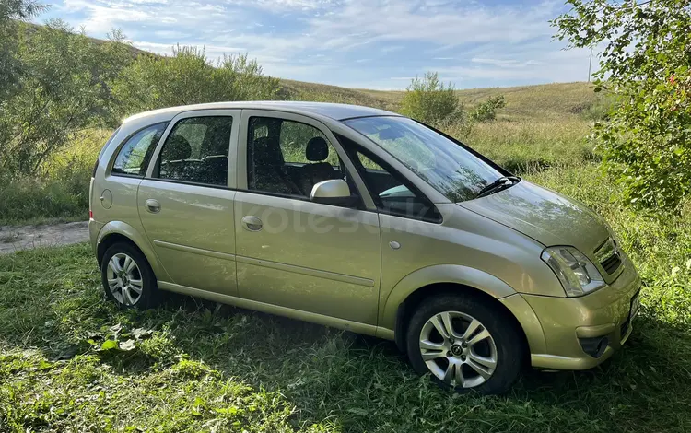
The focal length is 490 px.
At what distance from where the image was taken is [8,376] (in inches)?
136

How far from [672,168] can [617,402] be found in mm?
2659

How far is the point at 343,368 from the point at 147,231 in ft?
6.69

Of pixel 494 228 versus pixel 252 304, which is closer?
pixel 494 228

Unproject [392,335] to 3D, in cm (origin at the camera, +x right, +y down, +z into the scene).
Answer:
(30, 78, 324)

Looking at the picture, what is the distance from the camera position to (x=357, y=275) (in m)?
3.24

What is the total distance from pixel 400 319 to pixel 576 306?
1035 millimetres

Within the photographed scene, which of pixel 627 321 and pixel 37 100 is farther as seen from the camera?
pixel 37 100

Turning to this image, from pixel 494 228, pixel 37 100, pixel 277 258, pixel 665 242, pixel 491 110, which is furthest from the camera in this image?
pixel 491 110

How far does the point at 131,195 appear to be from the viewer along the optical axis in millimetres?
4227

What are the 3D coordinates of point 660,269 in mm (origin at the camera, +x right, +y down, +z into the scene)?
(3034, 511, 4766)

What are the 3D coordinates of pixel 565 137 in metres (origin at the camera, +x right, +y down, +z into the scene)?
(7.00, -2.51, 15.75)

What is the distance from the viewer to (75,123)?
45.9 ft

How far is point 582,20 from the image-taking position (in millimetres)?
6152

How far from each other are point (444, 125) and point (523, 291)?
16635mm

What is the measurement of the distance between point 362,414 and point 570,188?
6324mm

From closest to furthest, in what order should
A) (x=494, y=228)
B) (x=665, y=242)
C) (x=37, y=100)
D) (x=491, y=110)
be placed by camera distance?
(x=494, y=228) → (x=665, y=242) → (x=37, y=100) → (x=491, y=110)

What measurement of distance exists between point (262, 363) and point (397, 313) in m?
1.08

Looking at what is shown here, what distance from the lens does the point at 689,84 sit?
4.36 meters

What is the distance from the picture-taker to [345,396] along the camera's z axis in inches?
123

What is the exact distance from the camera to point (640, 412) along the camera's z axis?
295 cm

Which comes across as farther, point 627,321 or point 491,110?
point 491,110

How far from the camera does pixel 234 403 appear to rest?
305 cm
